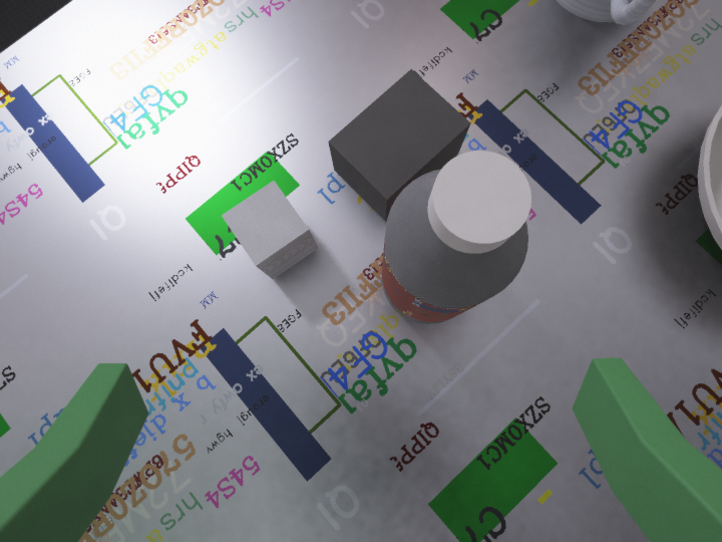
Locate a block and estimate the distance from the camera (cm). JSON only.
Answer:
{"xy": [270, 230], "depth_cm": 23.9}

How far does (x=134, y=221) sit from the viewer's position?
0.28m

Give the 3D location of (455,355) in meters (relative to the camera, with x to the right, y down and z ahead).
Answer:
(0.056, 0.050, 0.263)

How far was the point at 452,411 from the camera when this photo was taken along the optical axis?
0.26 m

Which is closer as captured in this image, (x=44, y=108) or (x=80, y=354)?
(x=80, y=354)

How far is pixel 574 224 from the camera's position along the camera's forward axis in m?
0.28

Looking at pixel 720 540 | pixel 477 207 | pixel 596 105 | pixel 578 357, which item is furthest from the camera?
pixel 596 105

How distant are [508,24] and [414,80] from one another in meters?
0.10

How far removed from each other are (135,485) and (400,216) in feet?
0.72

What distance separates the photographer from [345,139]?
0.25 meters

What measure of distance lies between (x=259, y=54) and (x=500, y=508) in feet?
1.05

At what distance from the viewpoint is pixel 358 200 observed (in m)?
0.28

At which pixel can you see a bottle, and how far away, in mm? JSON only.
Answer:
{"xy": [455, 237], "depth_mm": 136}

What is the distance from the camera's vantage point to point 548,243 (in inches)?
10.82

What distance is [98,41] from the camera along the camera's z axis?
312 mm

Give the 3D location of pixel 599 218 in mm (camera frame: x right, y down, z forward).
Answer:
(148, -33, 277)

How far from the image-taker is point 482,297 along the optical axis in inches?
6.72

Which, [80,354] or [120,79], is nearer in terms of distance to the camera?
[80,354]

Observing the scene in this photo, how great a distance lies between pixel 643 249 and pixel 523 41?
6.22 inches
